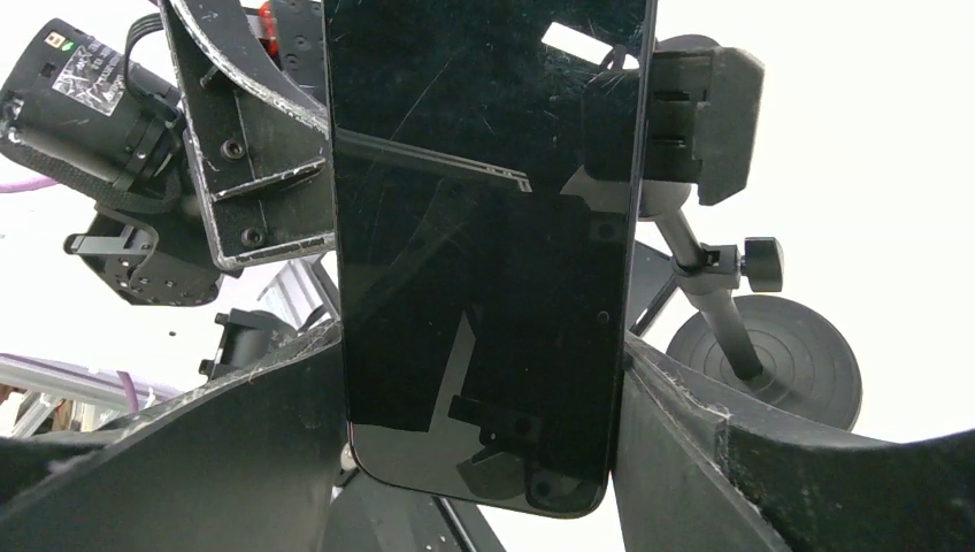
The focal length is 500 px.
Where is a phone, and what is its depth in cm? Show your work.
Location: (485, 235)
Opposite edges: (338, 258), (629, 258)
Size in pixels = 629 - 338 = 291 px
Actual size ≈ 6.5 cm
Depth = focal length × actual size / size in pixels = 500 × 6.5 / 291 = 11.2 cm
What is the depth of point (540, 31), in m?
0.095
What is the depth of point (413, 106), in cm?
10.2
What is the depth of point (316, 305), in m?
0.676
